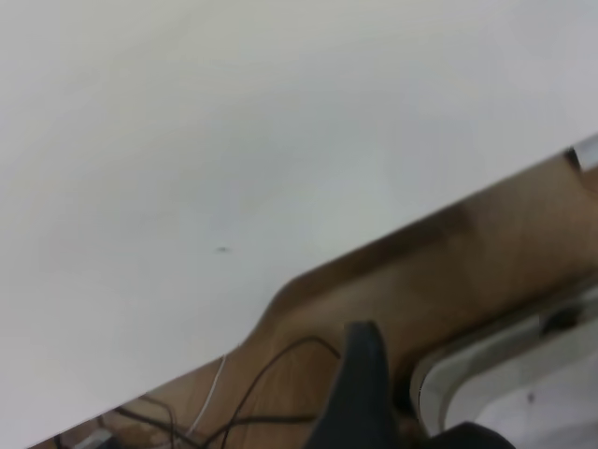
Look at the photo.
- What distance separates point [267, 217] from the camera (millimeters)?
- Roughly 352 mm
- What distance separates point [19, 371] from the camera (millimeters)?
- Roughly 332 mm
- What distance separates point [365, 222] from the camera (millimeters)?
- Roughly 351 mm
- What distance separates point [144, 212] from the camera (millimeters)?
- Roughly 352 mm
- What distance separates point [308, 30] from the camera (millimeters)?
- Roughly 375 mm
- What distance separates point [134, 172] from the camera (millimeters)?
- Roughly 356 mm
